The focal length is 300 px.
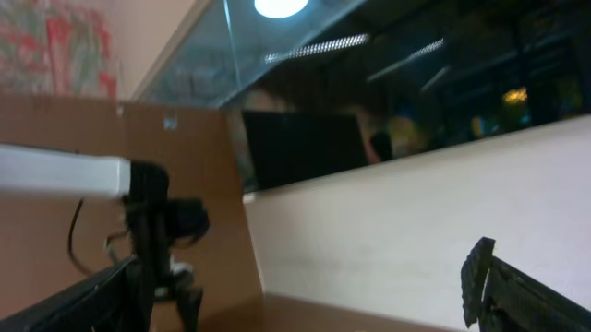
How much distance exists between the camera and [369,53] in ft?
7.77

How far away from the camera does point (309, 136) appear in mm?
1565

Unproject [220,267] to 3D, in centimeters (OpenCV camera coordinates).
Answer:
(-26.9, 38.2, 110.8)

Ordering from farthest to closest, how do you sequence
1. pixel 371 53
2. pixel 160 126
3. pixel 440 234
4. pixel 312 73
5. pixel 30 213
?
pixel 312 73 > pixel 371 53 > pixel 160 126 > pixel 30 213 > pixel 440 234

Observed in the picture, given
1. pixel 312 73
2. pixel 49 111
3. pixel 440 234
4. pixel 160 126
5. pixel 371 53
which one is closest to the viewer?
pixel 440 234

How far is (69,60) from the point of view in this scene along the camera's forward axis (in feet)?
5.67

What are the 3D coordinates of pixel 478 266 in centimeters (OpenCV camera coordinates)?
(5.3, 2.9, 8.4)

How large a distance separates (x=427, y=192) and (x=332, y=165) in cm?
97.1

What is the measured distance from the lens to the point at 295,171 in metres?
1.45

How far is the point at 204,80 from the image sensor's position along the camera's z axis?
7.096ft

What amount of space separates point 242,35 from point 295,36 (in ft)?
1.35

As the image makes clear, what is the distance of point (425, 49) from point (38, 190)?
2280 mm

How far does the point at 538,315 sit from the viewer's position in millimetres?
64

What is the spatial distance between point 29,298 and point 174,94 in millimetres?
1535

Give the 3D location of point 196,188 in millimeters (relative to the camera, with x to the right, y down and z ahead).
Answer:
(-365, 89, 1131)

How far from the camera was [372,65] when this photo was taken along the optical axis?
7.688 feet

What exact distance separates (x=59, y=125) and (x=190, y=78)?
128.8 cm

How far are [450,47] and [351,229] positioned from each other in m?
1.74

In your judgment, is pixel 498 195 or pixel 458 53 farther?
pixel 458 53

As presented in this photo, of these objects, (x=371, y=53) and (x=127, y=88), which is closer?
(x=127, y=88)

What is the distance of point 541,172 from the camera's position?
1.676ft

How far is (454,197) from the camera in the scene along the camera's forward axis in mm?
618
